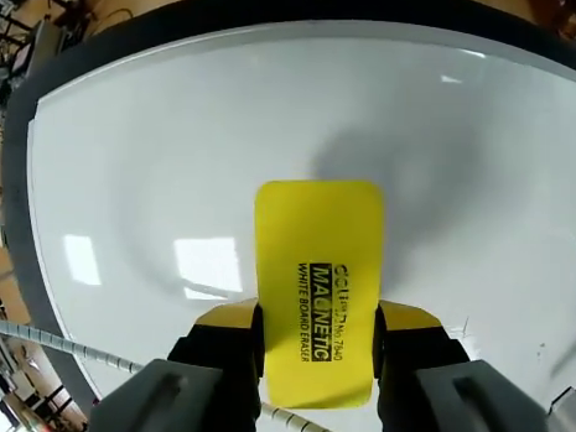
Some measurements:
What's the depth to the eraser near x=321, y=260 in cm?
9.0
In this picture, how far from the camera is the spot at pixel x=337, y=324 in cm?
8.9
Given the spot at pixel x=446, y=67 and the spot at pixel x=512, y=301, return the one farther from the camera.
spot at pixel x=512, y=301
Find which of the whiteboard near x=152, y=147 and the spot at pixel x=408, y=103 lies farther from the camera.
whiteboard near x=152, y=147
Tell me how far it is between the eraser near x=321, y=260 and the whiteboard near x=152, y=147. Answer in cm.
15.1
